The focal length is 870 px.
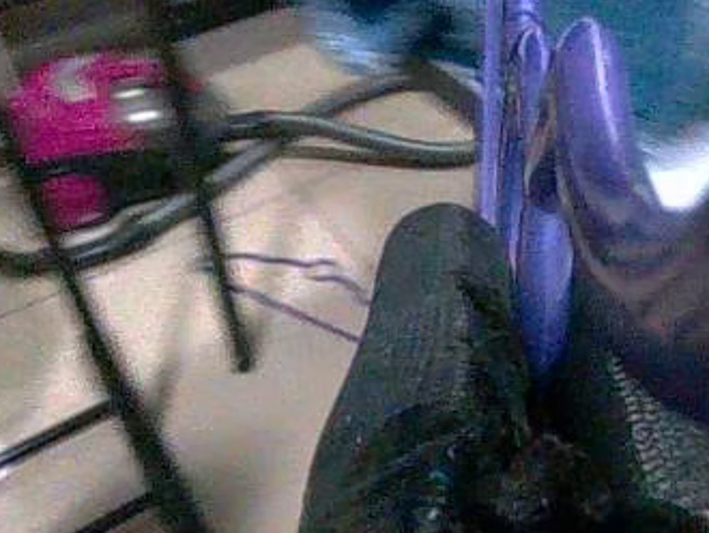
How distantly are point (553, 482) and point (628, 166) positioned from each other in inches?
1.01

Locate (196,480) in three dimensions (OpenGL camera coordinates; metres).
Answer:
(-0.163, -0.223, -0.964)

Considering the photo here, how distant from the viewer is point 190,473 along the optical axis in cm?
97.1

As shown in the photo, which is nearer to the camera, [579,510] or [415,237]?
[579,510]

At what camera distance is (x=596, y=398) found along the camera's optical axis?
66 millimetres

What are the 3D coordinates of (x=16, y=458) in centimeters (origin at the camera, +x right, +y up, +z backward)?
(-36.3, -20.6, -101.5)

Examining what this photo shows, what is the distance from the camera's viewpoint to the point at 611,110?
0.240 feet

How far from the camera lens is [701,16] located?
0.609ft

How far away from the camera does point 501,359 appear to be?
0.222ft

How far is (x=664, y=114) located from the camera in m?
0.201

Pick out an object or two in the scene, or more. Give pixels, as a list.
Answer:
- purple wire [493, 102]

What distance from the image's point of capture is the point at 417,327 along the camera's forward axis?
0.229 ft

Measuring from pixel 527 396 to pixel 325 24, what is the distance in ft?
0.608

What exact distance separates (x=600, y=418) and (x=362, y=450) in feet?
0.058

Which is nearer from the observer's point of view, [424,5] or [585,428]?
[585,428]

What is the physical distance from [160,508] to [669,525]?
2.927 ft

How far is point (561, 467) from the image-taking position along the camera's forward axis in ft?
0.211

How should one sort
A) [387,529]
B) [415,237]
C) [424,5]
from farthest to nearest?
[424,5], [415,237], [387,529]
